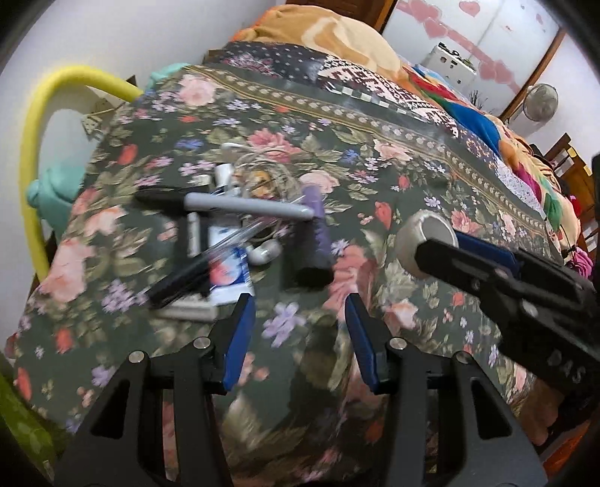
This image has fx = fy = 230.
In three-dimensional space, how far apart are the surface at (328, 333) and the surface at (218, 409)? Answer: 8.1 cm
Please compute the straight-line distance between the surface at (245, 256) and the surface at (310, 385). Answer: 9.1 cm
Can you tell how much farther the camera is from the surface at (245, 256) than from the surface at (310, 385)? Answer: 3.6 cm
